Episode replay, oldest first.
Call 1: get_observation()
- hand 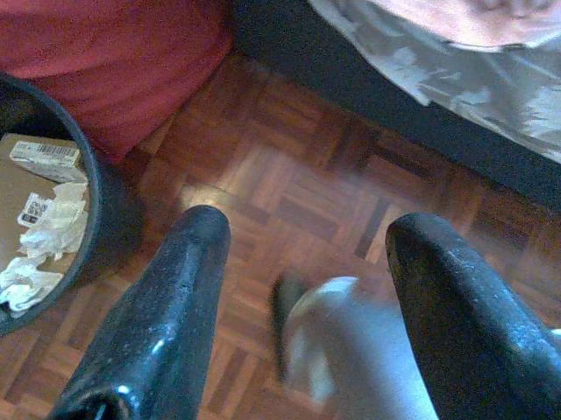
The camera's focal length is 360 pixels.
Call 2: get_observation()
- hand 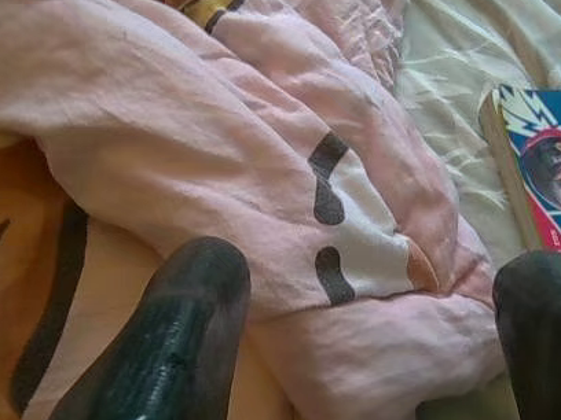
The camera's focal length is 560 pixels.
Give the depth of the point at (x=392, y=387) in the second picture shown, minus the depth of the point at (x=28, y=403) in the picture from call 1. -452mm
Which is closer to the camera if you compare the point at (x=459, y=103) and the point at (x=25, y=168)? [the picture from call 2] the point at (x=25, y=168)
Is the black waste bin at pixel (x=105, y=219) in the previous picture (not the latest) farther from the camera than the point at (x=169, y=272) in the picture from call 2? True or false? true
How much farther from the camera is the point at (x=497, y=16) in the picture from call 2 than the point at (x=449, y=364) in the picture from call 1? 288mm
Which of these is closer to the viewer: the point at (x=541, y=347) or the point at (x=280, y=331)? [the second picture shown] the point at (x=541, y=347)
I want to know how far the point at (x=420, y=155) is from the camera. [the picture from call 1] 699mm
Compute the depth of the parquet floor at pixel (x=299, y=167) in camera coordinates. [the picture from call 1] 684mm
